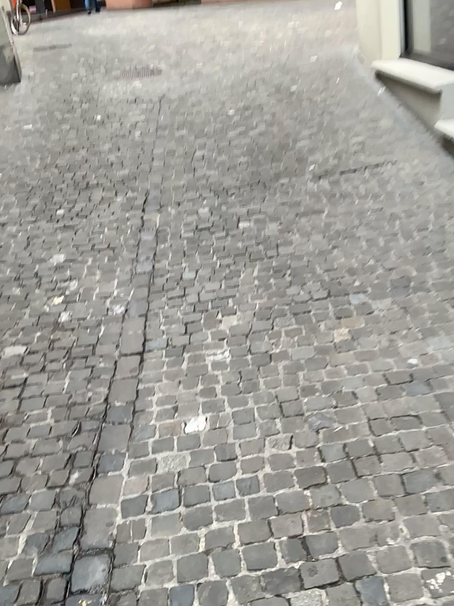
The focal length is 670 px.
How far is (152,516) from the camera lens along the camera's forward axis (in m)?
2.25

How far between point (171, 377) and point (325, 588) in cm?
131

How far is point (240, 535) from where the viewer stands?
6.94ft

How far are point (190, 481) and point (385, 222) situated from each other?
2.37 m

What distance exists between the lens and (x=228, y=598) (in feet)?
6.27

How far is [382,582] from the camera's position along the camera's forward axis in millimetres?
1868

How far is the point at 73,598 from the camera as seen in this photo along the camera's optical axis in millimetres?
2008

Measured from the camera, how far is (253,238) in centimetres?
428

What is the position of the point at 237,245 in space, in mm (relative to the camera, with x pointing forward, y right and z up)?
(4220, 67, 368)

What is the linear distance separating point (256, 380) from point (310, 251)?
135 centimetres

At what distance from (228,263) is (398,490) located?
2.06 metres

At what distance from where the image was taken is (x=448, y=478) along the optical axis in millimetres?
2183

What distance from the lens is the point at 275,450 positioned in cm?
245

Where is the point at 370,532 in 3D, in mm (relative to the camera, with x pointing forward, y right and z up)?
(2061, 438, -700)

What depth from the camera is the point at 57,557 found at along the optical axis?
7.13 feet

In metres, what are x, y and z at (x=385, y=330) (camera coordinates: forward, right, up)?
(3.07, 0.73, -0.12)

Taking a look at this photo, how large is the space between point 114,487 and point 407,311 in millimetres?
1617
